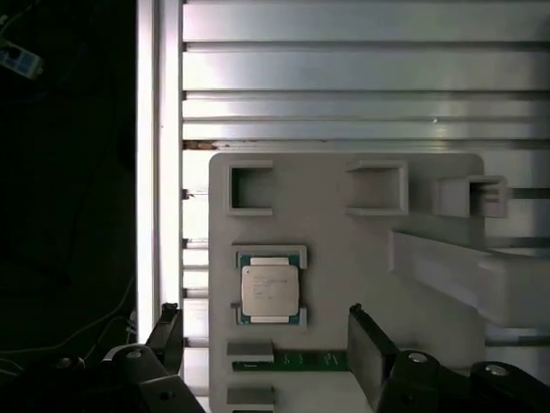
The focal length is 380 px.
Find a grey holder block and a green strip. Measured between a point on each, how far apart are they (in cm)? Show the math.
Grey holder block: pixel (379, 182), depth ≈ 29.9 cm
Green strip: pixel (287, 361), depth ≈ 28.4 cm
Difference in the image plane ≈ 15.3 cm
Depth difference = 29.9 - 28.4 = 1.5 cm
Distance = √(difference in the image plane² + depth difference²) = √(15.3² + 1.5²) = 15.4 cm
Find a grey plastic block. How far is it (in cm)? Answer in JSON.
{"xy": [504, 285], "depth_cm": 16.1}
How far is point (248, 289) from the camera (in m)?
0.286
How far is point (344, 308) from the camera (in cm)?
29.9
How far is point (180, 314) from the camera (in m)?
0.143
